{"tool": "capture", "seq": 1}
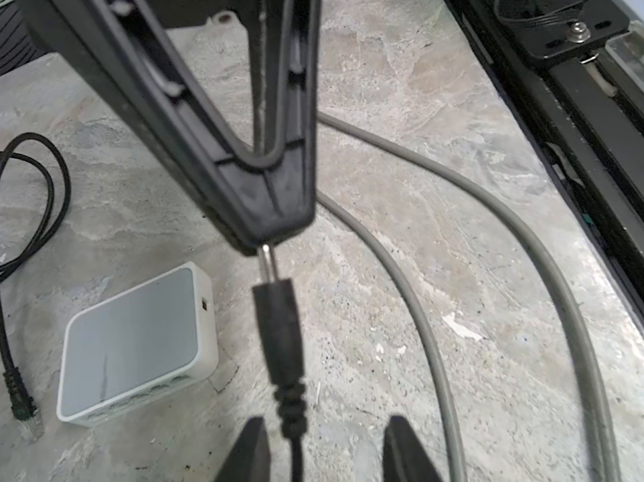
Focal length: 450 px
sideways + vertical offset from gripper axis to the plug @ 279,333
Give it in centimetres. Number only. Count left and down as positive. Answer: [+0.8, -2.3]
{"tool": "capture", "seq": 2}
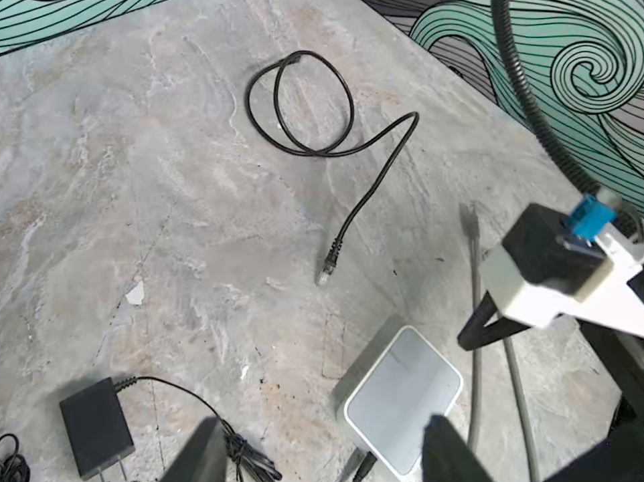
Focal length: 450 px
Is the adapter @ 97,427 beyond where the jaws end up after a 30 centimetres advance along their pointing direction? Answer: no
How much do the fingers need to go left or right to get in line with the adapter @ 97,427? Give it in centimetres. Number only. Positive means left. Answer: +15.3
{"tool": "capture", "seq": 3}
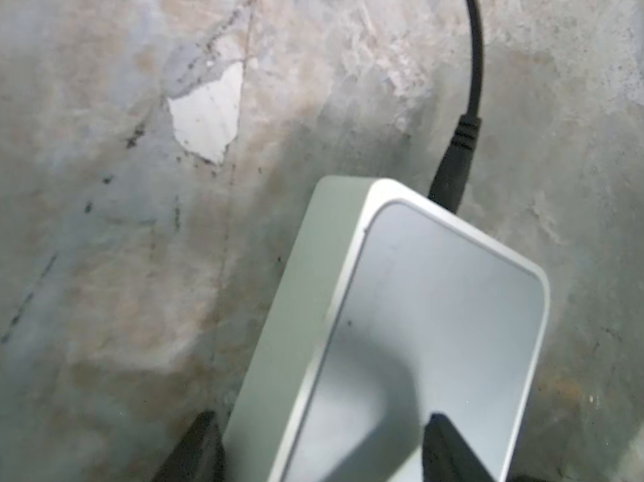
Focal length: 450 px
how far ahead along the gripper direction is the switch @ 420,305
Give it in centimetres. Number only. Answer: 1.3
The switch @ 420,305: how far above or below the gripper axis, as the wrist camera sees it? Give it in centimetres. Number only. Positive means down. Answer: -2.1
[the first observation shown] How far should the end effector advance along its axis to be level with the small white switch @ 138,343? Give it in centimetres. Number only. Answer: 15.8
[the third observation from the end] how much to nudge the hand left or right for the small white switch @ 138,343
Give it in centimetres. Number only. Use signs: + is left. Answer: +11.8
